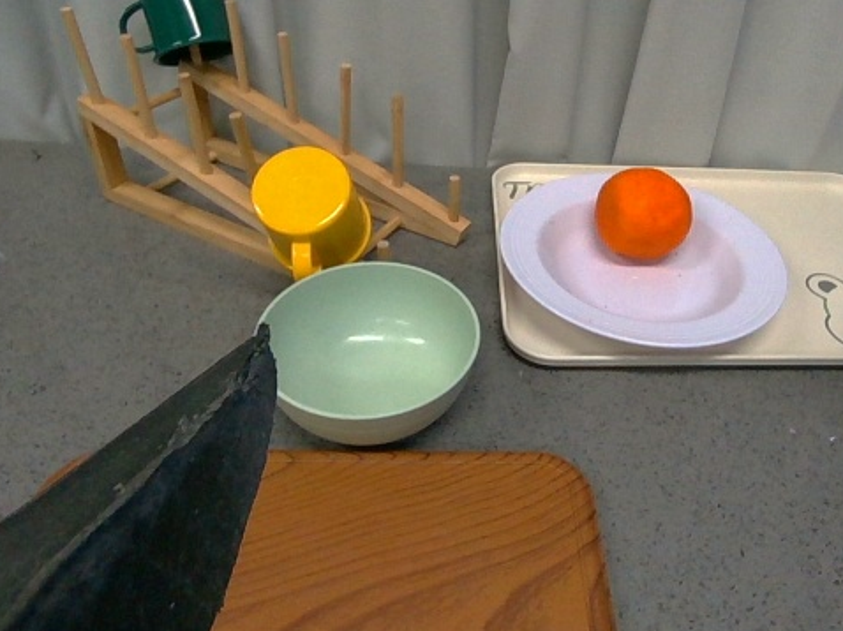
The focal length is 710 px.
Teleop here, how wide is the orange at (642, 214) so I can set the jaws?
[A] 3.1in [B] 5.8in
[A] 3.1in
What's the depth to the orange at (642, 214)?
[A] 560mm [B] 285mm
[A] 560mm
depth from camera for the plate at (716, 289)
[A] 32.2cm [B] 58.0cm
[B] 58.0cm
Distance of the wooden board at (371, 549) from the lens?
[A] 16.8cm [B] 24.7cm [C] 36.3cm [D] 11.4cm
[C] 36.3cm
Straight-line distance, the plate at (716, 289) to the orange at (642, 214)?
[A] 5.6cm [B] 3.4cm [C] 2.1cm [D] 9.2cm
[D] 9.2cm
